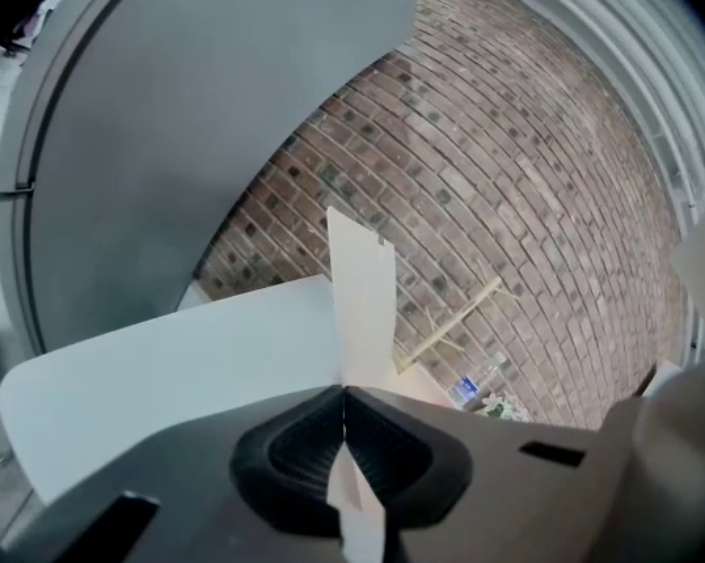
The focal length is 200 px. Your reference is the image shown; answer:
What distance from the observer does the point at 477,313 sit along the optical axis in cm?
54.4

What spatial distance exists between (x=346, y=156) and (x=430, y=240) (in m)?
0.341

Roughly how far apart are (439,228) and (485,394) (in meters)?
0.597

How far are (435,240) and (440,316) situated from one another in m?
0.222

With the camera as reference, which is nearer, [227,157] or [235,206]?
[227,157]

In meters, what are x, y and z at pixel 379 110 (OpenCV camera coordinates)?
(0.086, -0.517, 0.495)

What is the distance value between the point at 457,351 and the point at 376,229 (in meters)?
0.452

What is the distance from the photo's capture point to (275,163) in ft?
1.805

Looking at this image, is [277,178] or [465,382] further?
[277,178]

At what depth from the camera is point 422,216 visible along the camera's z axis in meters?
0.529

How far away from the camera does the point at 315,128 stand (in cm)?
52.3

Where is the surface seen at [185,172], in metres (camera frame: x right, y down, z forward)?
(-0.345, -0.235, 0.308)

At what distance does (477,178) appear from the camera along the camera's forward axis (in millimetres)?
493

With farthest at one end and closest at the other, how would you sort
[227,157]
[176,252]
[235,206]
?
[235,206], [176,252], [227,157]

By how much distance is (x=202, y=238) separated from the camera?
1.682 feet

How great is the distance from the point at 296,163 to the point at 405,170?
0.322m

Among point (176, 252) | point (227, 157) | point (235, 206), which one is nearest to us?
point (227, 157)

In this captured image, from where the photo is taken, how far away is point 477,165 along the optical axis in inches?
19.20

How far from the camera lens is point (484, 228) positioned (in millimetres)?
511

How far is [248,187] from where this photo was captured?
1.871ft

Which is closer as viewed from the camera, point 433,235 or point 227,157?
point 227,157

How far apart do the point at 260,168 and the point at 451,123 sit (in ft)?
1.890

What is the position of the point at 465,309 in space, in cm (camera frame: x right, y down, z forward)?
(28.4, 6.8, 45.8)
